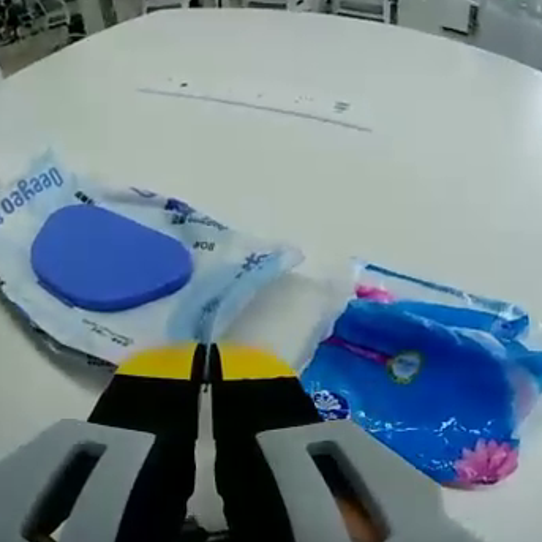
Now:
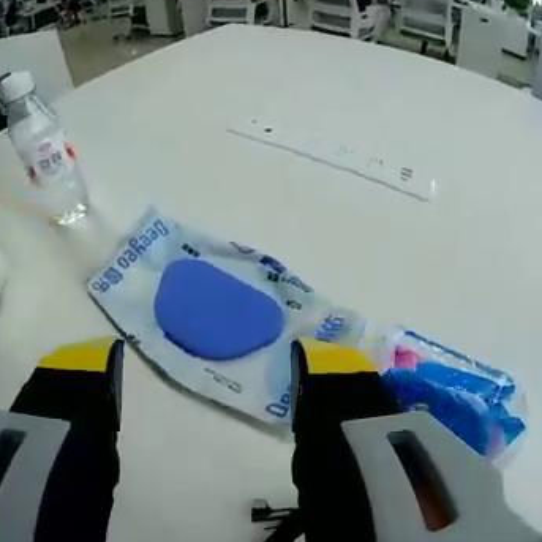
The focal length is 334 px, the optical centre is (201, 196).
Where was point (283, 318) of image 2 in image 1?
[191, 260]
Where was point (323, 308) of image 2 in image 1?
[243, 244]
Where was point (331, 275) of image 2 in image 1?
[255, 210]
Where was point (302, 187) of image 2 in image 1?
[219, 129]
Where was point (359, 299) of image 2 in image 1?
[295, 233]
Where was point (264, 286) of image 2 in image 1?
[168, 229]
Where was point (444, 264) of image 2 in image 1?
[400, 188]
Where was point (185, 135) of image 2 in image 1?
[97, 101]
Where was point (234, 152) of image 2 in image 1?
[146, 108]
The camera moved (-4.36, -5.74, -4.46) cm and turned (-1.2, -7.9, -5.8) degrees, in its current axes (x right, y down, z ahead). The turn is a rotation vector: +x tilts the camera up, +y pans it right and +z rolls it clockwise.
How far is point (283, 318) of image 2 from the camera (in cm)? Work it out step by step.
Same point in image 1: (191, 260)
Lens distortion: too large to triangulate
Depth by eye: about 23.0 cm
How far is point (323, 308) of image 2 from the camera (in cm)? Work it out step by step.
Same point in image 1: (243, 244)
Lens distortion: too large to triangulate
Depth by eye: about 23.3 cm
